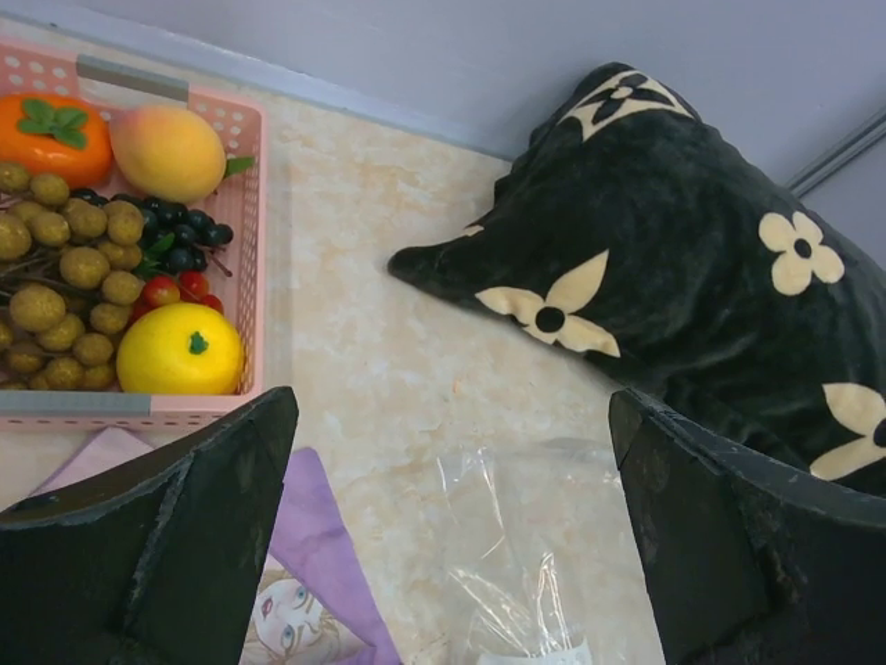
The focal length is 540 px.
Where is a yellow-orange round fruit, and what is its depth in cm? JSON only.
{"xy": [166, 150], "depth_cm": 42.5}
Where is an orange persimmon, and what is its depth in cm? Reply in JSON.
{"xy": [53, 132], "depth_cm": 40.8}
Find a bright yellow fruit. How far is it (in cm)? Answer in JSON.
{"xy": [180, 349], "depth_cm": 34.9}
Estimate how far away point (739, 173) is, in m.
0.56
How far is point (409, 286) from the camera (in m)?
0.56
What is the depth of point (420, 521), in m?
0.45
